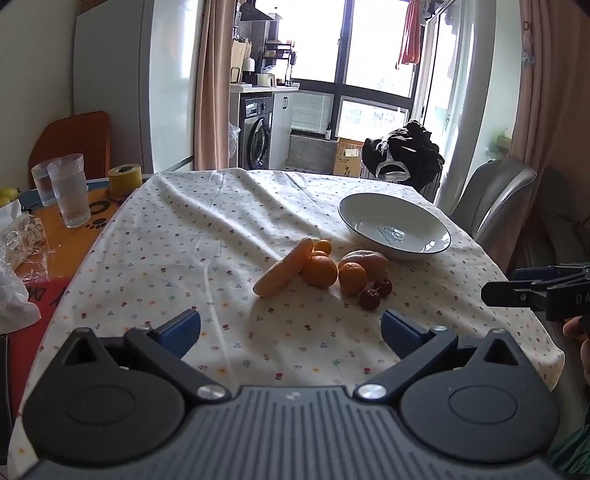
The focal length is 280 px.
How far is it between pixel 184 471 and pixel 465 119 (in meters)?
1.574

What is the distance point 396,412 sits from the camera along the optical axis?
0.052 meters

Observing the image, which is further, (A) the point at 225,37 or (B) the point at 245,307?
(A) the point at 225,37

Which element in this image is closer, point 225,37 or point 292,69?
point 225,37

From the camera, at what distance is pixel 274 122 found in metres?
2.271

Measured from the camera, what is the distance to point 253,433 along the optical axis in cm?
4.6

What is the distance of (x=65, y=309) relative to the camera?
24.1 cm

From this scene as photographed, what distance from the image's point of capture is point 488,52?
33.15 inches

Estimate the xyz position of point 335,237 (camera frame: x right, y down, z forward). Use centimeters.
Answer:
(6.9, -1.5, 43.2)

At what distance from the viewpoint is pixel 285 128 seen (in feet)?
8.477

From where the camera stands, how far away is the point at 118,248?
35.5cm

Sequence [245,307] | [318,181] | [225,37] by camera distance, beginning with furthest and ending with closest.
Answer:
[225,37], [318,181], [245,307]

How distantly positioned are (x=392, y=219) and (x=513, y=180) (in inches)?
35.81

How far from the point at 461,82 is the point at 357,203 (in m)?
1.472

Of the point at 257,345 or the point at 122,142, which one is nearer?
the point at 257,345

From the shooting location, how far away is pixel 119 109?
859 mm

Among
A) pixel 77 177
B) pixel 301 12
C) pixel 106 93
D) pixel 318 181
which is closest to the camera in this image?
pixel 77 177

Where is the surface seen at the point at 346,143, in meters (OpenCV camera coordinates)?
(0.543, -1.027, 2.563)

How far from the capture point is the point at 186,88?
1.032 metres

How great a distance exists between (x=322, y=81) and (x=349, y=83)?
293mm

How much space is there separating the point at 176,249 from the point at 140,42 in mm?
935

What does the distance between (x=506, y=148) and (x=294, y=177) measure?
1.267 metres

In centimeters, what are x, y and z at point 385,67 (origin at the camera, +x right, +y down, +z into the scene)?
(97.0, -185.1, 226.7)
